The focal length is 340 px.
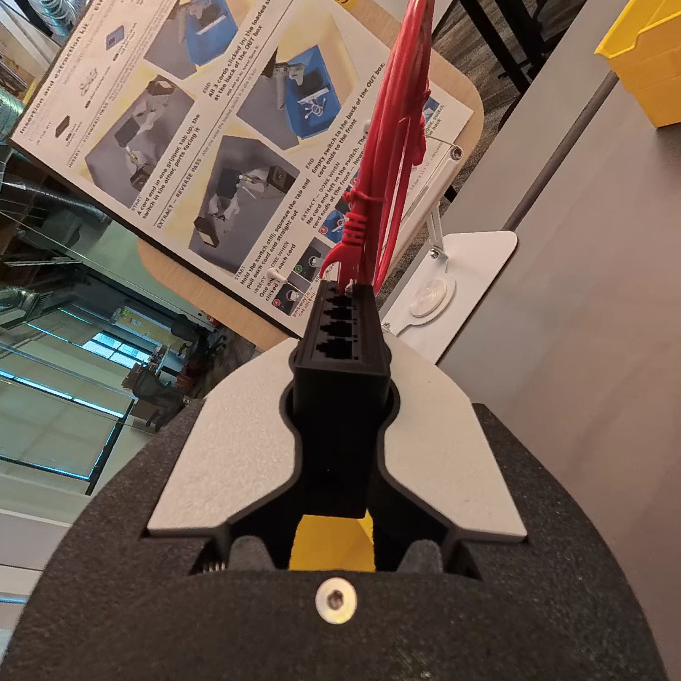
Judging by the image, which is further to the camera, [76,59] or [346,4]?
[76,59]

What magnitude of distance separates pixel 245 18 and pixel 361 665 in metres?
0.473

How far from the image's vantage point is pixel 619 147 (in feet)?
1.226

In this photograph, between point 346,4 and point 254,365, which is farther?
point 346,4

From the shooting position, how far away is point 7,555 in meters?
2.313

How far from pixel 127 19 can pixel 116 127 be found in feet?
0.395

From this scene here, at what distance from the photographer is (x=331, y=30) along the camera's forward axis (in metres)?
0.346

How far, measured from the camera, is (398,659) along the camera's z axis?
4.1cm

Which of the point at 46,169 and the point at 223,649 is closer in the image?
the point at 223,649

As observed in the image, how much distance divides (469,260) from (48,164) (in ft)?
1.642

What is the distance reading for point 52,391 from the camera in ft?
14.913

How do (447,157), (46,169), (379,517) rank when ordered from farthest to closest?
(46,169)
(447,157)
(379,517)

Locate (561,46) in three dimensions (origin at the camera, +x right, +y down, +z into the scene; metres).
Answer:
(0.355, -0.467, 0.579)

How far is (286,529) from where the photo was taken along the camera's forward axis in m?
0.072

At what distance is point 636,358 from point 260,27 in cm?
44.1

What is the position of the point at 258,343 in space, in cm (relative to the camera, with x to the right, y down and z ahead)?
(-8.7, 0.5, 36.2)

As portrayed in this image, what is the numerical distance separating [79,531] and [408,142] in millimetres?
154

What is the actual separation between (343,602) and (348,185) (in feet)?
1.191

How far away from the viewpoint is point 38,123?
1.295ft

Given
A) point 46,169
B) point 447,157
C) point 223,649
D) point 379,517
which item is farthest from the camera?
point 46,169

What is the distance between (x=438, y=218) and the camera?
1.395 feet

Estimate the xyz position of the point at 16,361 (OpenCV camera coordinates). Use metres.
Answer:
(-4.483, 0.313, 4.689)

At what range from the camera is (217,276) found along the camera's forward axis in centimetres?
35.2
